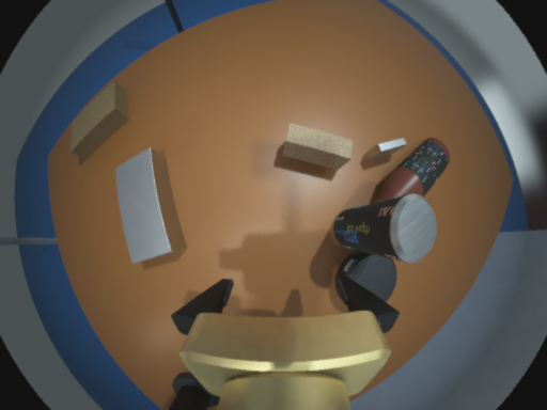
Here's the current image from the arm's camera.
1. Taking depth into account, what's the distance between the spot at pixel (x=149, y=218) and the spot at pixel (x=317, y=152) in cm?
21.8 centimeters
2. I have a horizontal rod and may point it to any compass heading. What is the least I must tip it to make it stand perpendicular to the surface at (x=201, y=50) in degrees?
90 degrees
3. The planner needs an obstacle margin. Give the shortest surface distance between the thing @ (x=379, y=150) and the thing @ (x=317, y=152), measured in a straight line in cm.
4.0 centimeters
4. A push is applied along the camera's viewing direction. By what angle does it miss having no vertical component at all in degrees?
84 degrees
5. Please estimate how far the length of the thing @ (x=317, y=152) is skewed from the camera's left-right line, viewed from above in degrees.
13 degrees
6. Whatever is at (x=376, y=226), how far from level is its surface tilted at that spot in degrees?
90 degrees
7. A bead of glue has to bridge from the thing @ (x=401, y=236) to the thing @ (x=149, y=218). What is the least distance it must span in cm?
19.8 centimeters
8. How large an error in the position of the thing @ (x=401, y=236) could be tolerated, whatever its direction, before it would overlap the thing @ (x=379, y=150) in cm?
7.7 centimeters
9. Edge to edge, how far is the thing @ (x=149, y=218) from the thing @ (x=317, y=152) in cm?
16.5 centimeters
